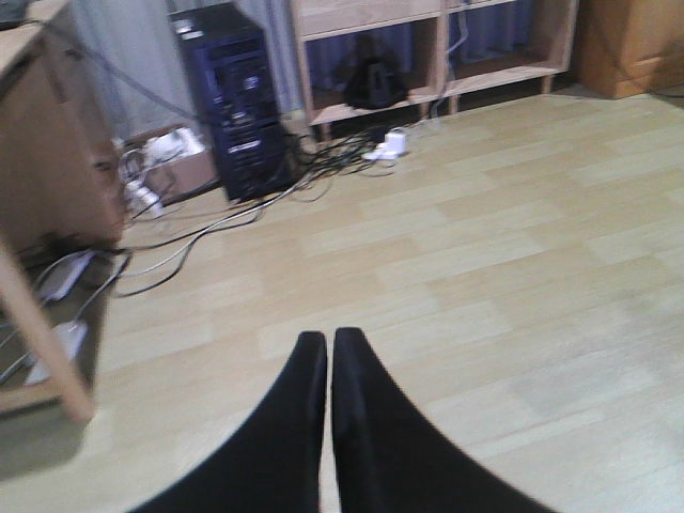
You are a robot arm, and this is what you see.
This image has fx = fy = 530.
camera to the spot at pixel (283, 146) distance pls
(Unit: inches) 75.8 in.
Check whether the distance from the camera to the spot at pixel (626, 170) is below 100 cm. No.
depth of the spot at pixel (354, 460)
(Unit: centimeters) 7.3 cm.
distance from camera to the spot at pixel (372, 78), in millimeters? 2225 mm.
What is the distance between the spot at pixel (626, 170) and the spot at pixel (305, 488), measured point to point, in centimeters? 205.4 cm.
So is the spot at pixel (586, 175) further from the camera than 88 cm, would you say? Yes.
